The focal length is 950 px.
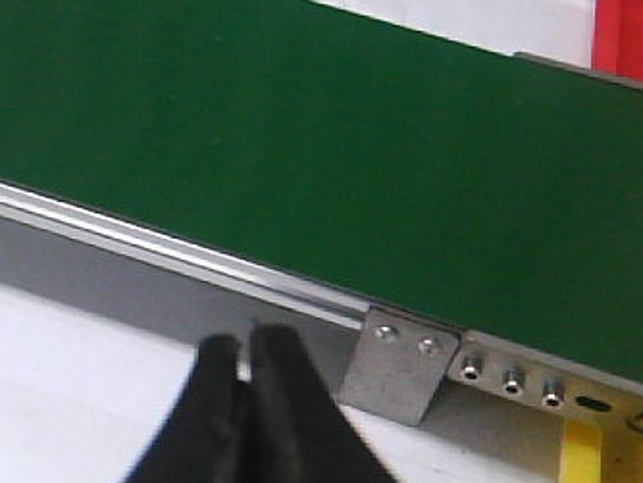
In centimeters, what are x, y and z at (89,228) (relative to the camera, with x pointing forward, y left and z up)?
(34.3, 8.5, 0.5)

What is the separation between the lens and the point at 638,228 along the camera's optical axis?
380mm

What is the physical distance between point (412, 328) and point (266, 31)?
0.499 ft

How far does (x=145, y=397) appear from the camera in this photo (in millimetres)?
380

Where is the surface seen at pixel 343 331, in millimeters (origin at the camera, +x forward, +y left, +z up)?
(362, -8, -34)

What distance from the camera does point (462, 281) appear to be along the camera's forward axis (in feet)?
1.153

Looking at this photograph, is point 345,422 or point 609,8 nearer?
point 345,422

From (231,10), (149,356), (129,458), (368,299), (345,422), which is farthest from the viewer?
(231,10)

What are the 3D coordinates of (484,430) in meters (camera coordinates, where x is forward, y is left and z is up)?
(0.398, -0.064, -0.075)

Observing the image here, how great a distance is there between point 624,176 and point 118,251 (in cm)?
20.5

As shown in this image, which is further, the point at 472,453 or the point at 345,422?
the point at 472,453

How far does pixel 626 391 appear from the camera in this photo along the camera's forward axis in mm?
337

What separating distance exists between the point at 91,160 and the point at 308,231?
0.088 metres

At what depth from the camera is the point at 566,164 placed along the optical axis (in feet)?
1.296

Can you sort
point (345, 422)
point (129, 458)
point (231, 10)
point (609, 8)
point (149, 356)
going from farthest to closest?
point (609, 8)
point (231, 10)
point (149, 356)
point (129, 458)
point (345, 422)

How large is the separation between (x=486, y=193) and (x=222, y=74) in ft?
0.389

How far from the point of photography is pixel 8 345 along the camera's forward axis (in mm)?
383

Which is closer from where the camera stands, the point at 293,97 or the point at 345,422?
the point at 345,422

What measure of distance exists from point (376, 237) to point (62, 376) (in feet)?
0.450

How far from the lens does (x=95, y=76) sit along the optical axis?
1.252ft

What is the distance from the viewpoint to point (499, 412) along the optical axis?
0.403 metres

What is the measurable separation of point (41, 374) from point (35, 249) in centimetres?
6.1

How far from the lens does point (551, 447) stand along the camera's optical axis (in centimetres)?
39.8
